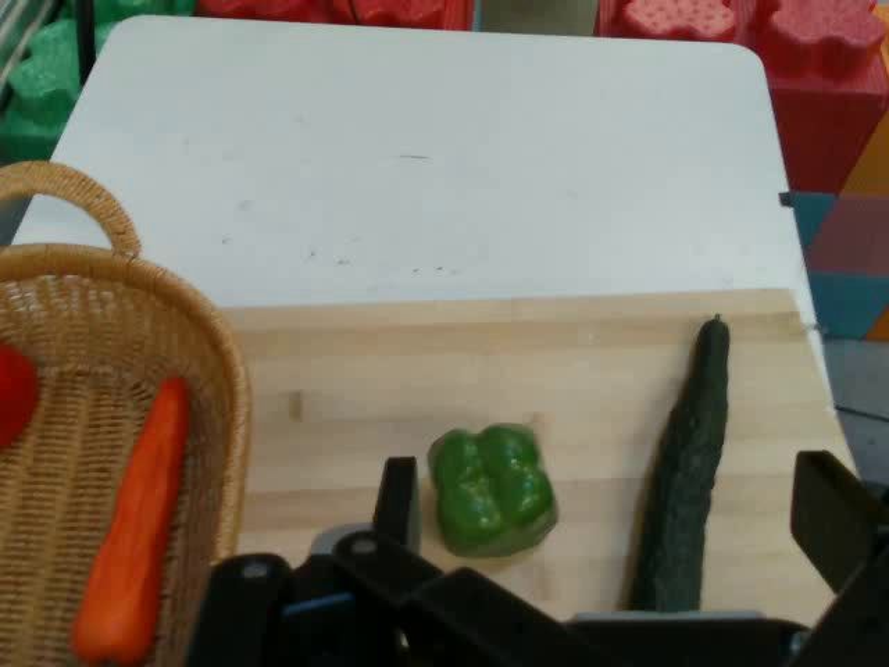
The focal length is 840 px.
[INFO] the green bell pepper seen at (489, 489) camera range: 16.3 inches
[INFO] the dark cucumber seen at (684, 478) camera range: 18.7 inches
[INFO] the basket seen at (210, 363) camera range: 19.3 inches
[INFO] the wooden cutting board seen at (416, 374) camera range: 21.0 inches
